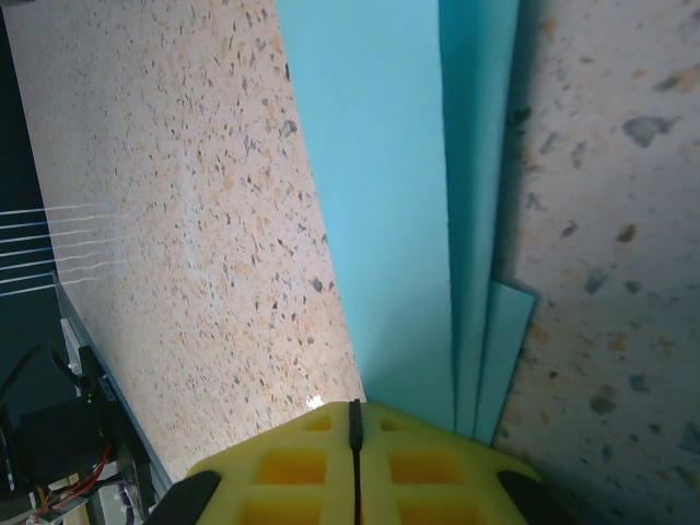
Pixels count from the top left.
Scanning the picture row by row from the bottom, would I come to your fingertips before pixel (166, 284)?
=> Yes
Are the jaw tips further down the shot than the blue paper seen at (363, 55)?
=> Yes
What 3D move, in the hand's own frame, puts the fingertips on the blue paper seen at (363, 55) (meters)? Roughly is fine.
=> Right by 0.00 metres, up by 0.07 metres, forward by 0.01 metres
